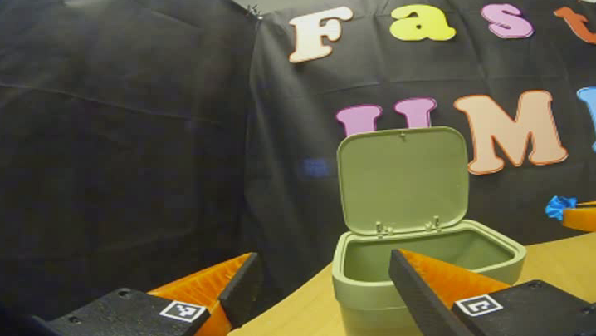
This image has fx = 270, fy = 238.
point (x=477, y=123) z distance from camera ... 25.2 inches
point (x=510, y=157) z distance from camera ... 23.2 inches
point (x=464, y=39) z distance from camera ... 26.8 inches
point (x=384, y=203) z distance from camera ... 14.8 inches
